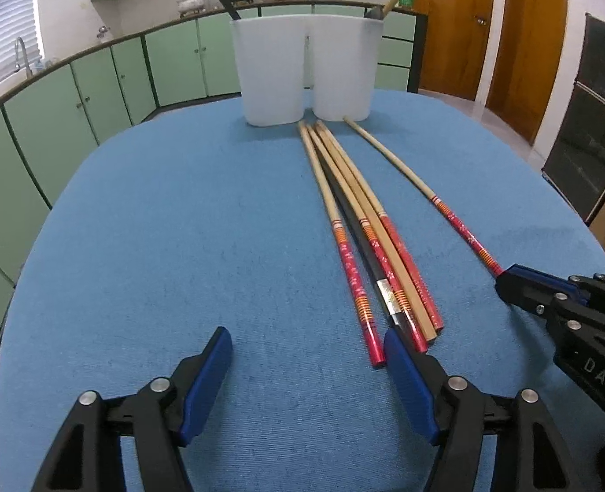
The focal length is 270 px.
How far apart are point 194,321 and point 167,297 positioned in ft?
0.080

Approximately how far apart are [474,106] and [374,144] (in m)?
2.672

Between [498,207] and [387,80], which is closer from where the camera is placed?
[498,207]

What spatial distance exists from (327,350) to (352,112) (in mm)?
248

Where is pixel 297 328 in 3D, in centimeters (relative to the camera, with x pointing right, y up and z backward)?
(-0.2, -3.9, -12.3)

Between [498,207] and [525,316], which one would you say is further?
[498,207]

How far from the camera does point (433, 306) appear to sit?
0.122 meters

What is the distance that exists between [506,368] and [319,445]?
0.101 metres

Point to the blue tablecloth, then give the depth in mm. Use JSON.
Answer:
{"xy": [175, 224], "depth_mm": 172}

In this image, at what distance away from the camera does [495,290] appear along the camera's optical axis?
0.131 metres

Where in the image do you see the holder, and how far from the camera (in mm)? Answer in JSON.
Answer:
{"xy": [274, 69], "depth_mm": 218}

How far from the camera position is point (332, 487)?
0.074 m

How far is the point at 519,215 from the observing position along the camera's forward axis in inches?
6.97

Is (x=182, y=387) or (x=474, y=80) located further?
(x=474, y=80)

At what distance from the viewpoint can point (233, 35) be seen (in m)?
0.190

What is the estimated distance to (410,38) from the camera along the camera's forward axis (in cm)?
139.9

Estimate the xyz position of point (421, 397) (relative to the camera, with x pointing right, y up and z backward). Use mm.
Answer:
(37, -46, -68)

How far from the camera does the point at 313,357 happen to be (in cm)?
11.3

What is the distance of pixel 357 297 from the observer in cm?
13.0
